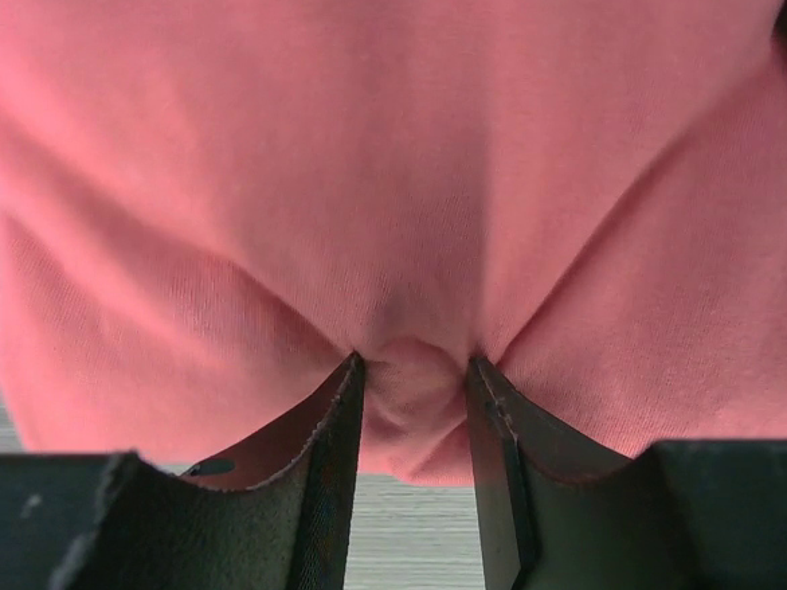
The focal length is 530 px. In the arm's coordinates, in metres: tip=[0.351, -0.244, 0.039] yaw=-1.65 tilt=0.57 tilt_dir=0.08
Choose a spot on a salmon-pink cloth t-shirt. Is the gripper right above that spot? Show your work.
Salmon-pink cloth t-shirt: at (588, 183)
Going straight down, the gripper lands at: (419, 369)
Error right in the picture: about 0.043 m
Error up in the picture: about 0.053 m
Picture right, in the arm's axes = (cos(yaw), sin(yaw)) = (cos(-1.65), sin(-1.65)) = (-0.079, -0.997)
Picture up, in the arm's axes = (-sin(yaw), cos(yaw)) = (0.997, -0.079)
Move = error right * picture right + error up * picture up = 0.043 * (-0.079, -0.997) + 0.053 * (0.997, -0.079) = (0.049, -0.047) m
Target = tip + move = (0.351, -0.244) + (0.049, -0.047) = (0.400, -0.291) m
Length of the move = sqrt(0.049^2 + (-0.047)^2) = 0.068 m
Lined up (within 0.02 m)? 0.068 >= 0.02, so no
